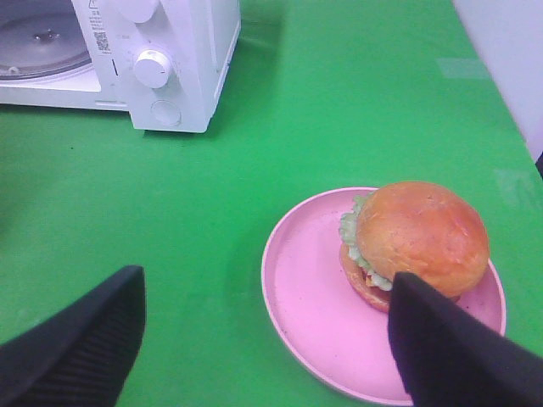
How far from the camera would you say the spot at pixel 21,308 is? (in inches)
15.0
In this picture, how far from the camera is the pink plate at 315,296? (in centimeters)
38.2
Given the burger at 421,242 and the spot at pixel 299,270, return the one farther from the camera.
spot at pixel 299,270
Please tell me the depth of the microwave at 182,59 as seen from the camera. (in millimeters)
452
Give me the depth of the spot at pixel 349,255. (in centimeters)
36.1
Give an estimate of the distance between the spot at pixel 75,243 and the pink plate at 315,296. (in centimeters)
24.3
